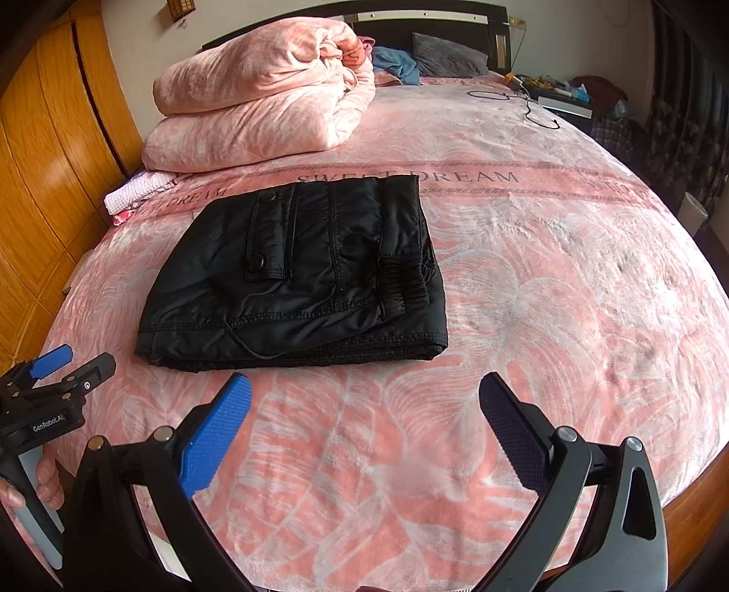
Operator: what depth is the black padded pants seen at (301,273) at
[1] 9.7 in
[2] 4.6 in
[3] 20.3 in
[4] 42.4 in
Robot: 1
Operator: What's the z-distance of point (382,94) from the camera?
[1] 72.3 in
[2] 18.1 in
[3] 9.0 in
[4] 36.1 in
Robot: 4
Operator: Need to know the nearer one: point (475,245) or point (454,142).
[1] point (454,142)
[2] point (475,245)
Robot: 2
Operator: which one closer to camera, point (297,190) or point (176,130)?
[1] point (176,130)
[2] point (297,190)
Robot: 2
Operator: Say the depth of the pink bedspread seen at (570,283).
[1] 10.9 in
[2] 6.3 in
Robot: 1
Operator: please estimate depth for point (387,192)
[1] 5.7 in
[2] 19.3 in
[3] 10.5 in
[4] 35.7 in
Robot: 3
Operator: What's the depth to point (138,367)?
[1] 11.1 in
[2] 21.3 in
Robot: 1
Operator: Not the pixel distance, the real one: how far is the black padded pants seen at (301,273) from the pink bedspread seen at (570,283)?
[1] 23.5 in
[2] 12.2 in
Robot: 2
